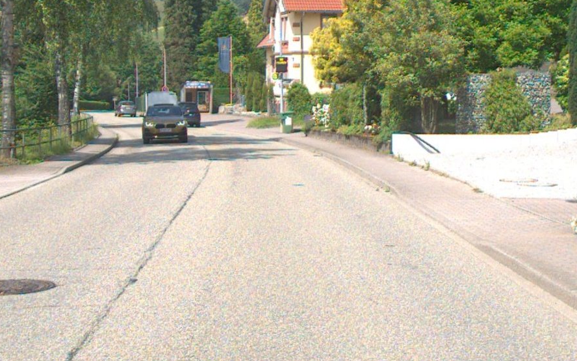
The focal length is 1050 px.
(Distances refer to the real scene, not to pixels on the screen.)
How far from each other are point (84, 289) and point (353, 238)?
14.4 feet

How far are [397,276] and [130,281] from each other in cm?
247

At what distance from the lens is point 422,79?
31080 millimetres

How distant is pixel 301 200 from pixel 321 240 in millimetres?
5336

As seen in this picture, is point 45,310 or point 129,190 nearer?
point 45,310

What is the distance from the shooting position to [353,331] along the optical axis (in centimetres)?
736

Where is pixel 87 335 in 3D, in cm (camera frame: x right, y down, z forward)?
(-136, 99, 718)

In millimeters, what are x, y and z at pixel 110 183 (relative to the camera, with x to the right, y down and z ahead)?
(-3653, 55, 21656)

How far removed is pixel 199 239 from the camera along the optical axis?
483 inches

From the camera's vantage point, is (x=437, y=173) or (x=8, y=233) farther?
(x=437, y=173)

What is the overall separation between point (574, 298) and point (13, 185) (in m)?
14.9

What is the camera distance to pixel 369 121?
36.9 m

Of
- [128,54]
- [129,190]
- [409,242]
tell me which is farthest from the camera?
[128,54]

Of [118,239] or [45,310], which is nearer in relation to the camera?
[45,310]

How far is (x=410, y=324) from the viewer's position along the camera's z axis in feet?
25.1

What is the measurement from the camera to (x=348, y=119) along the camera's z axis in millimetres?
40164

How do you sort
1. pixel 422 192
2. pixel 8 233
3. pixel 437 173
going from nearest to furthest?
pixel 8 233 < pixel 422 192 < pixel 437 173

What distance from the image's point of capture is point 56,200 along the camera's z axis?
17996mm

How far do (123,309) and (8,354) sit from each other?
1.56m

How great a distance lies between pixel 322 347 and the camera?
698 centimetres

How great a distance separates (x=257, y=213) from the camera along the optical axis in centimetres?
1546

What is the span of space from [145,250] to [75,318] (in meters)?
3.46

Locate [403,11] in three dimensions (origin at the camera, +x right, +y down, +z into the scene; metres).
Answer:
(3.23, -4.51, 29.24)
